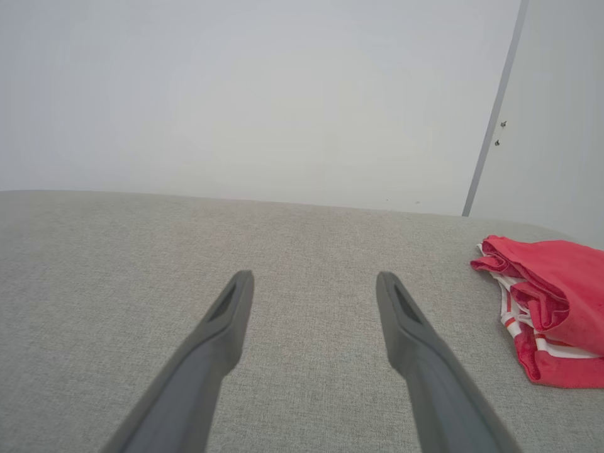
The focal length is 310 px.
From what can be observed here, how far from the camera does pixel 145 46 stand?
0.592 metres

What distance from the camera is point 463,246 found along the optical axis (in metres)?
0.378

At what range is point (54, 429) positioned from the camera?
193 millimetres

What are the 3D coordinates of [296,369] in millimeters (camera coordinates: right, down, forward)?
(-4, 103, 225)

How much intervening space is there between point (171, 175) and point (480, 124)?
2.131 feet

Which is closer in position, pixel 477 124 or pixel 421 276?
pixel 421 276

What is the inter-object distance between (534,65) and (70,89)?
929mm

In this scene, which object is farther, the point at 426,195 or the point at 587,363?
the point at 426,195

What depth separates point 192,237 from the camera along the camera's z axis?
374 mm

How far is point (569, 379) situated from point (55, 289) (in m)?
0.438

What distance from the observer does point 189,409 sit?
0.064 meters

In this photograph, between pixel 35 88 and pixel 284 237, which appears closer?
pixel 284 237

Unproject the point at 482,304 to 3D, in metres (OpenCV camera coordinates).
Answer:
(0.168, 0.072, 0.283)

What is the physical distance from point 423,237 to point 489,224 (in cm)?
13.8

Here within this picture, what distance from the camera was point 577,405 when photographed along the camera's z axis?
200 mm

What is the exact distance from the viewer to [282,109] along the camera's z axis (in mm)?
612

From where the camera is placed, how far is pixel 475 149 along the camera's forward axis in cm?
59.4

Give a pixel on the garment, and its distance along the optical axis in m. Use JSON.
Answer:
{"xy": [594, 309], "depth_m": 0.239}
